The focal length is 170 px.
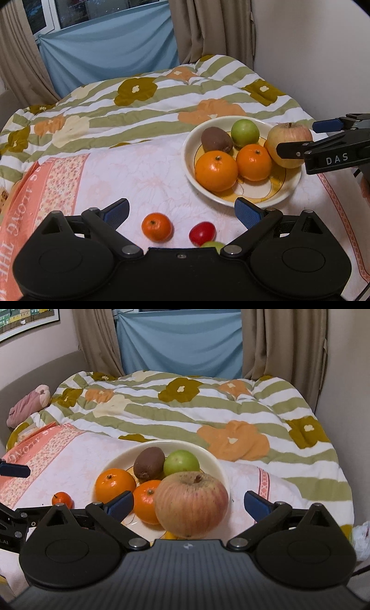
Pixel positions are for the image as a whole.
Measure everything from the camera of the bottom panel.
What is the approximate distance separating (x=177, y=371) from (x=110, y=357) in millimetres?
646

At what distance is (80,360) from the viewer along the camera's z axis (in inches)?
49.59

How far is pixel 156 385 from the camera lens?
3.328 feet

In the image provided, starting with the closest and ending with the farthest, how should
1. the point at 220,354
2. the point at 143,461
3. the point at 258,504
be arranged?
the point at 258,504 → the point at 143,461 → the point at 220,354

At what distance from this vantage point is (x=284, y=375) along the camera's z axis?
0.944 m

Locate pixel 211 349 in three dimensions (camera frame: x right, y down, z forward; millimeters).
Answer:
(195, -831, 1210)

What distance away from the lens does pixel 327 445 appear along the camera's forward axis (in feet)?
1.594

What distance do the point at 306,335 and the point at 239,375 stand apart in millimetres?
666

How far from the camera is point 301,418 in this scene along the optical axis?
26.86 inches

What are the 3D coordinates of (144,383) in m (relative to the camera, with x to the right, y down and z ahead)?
(-0.298, -0.475, 1.101)

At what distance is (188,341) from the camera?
1.213 meters

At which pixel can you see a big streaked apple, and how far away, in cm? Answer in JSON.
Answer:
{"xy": [191, 503], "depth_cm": 12.2}

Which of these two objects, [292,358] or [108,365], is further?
[108,365]

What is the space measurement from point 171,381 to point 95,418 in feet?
1.670

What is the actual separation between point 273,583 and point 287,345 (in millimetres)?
1214

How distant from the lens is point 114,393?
100.6 cm

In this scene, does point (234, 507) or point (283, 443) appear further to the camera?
point (283, 443)

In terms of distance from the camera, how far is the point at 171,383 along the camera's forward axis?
983 millimetres
